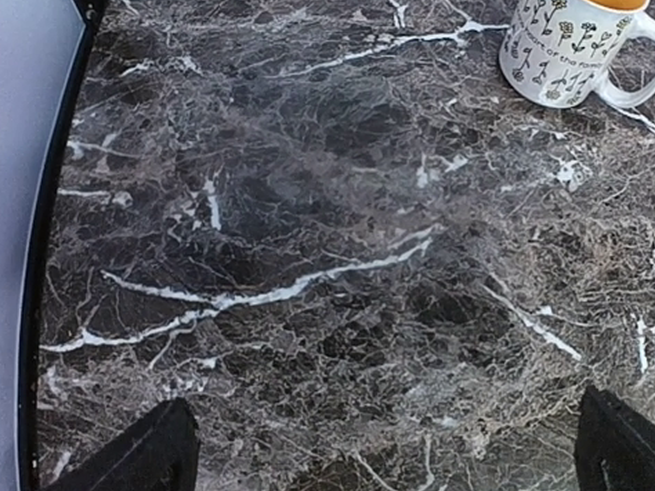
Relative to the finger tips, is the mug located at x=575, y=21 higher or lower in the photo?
higher
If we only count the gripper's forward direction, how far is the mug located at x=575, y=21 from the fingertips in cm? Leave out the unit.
24.5
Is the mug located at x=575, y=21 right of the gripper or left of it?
right
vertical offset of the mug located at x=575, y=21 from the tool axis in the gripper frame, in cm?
up by 6.5
